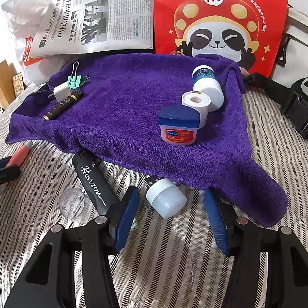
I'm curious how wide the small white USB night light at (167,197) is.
Something like 0.023 metres.
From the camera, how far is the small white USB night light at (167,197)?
Somewhere near 0.104 metres.
